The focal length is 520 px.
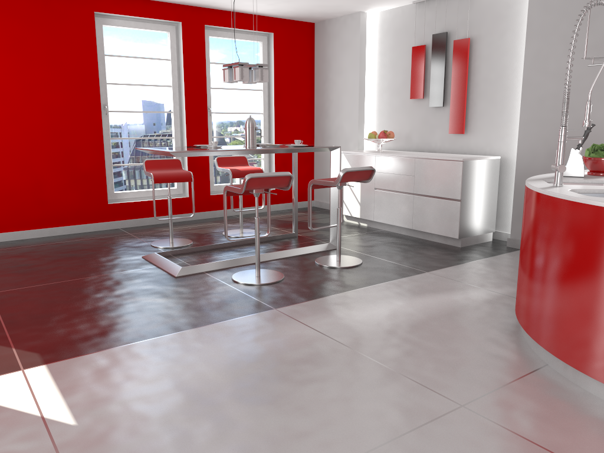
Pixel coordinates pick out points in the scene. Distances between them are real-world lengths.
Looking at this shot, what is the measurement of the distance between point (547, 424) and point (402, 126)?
4826mm

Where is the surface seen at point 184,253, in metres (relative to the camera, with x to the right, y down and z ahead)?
(-1.11, 0.25, 4.97)

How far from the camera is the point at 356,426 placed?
6.96 ft

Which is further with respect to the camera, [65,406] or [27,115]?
[27,115]

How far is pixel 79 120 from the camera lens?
574 cm

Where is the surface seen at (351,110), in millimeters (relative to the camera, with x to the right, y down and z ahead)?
(659, -1532, 6915)

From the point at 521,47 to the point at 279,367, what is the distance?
13.7ft

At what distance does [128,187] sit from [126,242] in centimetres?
108

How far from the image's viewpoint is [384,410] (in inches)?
88.1

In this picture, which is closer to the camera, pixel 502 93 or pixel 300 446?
pixel 300 446

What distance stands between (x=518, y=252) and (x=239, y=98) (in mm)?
4014

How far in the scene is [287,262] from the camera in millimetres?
4635

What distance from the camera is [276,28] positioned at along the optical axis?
7.00m

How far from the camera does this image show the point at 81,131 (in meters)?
5.77

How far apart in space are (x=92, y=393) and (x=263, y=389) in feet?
2.55

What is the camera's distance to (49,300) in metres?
3.64

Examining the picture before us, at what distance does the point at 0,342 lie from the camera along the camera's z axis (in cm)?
294

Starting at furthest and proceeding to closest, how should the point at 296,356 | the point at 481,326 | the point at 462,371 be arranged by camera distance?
the point at 481,326, the point at 296,356, the point at 462,371

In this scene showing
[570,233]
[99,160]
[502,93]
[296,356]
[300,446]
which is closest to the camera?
[300,446]

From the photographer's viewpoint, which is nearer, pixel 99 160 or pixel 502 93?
pixel 502 93

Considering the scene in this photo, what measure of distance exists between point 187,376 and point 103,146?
4118 millimetres

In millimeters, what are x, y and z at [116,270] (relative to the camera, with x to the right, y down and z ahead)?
(-1558, 369, 4393)

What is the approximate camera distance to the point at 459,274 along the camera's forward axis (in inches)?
168
